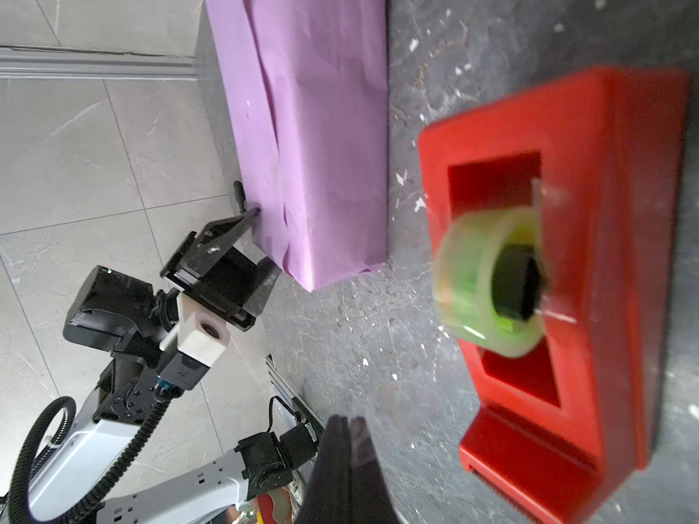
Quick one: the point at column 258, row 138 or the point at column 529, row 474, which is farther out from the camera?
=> The point at column 258, row 138.
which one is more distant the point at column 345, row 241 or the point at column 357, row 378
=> The point at column 357, row 378, by depth.
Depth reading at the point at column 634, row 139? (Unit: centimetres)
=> Approximately 7.4 cm.
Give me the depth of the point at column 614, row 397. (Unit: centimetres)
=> Roughly 9.8 cm from the viewpoint.
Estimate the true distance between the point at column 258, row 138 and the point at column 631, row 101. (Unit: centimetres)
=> Around 20.5 cm, point to point.
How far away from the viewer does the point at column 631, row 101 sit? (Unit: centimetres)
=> Looks like 7.0 cm.
